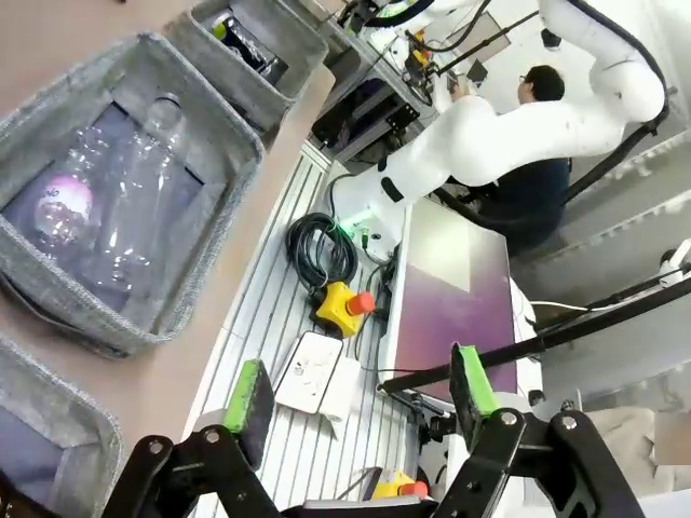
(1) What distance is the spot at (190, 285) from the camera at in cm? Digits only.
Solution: 32
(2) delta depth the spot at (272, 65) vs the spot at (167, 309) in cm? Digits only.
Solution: 29
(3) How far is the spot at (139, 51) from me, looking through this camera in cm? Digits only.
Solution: 32
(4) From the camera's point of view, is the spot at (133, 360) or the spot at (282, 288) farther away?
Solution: spot at (282, 288)
